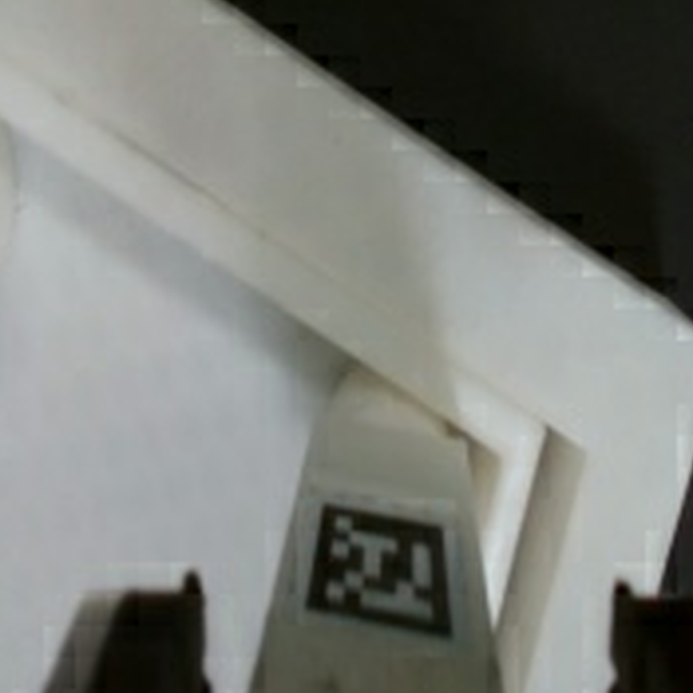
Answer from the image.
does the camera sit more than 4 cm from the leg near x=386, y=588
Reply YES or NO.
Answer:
YES
